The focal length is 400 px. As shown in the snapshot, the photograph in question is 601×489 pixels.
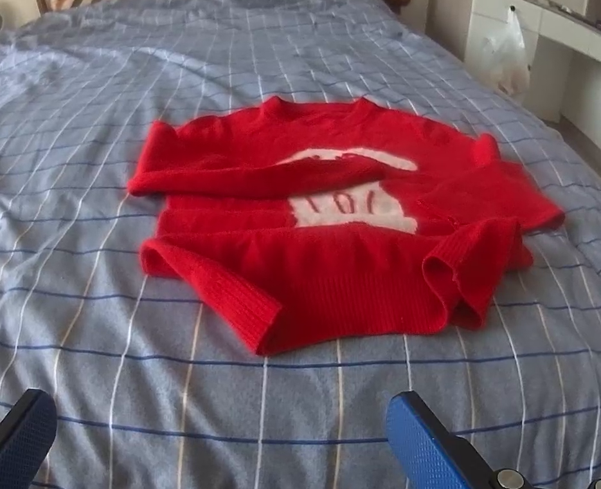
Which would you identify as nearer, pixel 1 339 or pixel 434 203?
pixel 1 339

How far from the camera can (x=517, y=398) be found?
0.254 m

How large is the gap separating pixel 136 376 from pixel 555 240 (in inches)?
17.81

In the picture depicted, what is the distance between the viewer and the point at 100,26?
1.028 m

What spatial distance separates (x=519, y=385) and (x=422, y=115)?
440mm

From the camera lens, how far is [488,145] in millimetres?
483

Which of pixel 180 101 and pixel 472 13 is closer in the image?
pixel 180 101

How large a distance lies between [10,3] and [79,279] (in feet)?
7.328

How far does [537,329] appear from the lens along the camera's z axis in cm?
30.0

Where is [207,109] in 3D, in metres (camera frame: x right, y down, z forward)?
(-0.129, -0.202, 0.554)

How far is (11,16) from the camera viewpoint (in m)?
1.493

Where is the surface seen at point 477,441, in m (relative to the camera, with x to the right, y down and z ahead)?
(0.130, 0.130, 0.234)

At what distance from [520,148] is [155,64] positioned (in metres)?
0.706

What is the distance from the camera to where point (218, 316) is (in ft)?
0.922

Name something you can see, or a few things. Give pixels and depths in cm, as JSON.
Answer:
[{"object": "red sweater", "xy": [326, 233], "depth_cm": 30.4}]

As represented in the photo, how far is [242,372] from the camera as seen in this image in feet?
0.816

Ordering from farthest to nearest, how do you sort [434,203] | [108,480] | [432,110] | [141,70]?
[141,70]
[432,110]
[434,203]
[108,480]

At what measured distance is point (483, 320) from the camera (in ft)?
0.949
